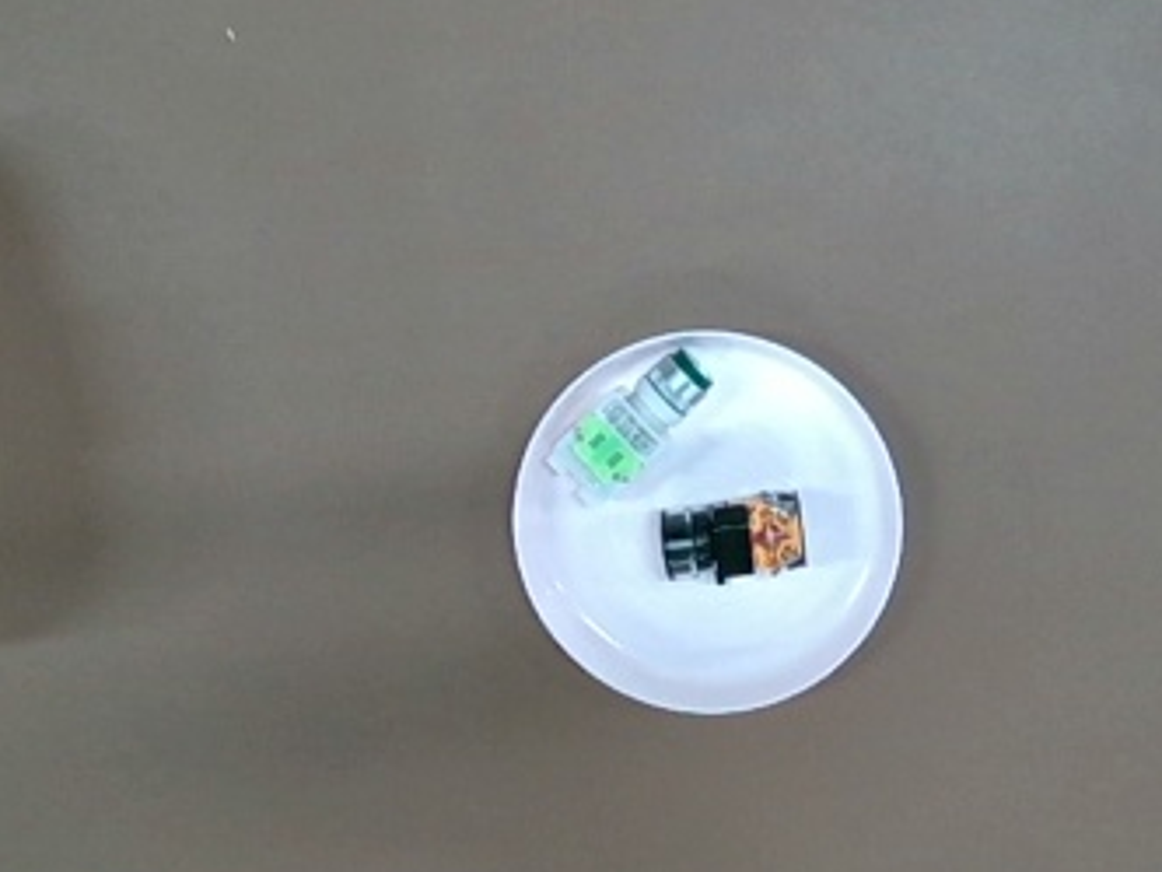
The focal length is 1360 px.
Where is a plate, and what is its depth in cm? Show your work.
Position in the image: (694, 646)
Edges: (570, 385), (845, 660)
Span in the image = √((845 − 570)² + (660 − 385)²) = 389 px
Actual span ≈ 18.5 cm
Distance from the camera = focal length × actual span / span in the image = 1360 × 18.5 / 389 = 64.7 cm
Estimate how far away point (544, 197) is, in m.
0.638
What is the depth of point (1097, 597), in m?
0.654
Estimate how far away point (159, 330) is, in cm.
66.0
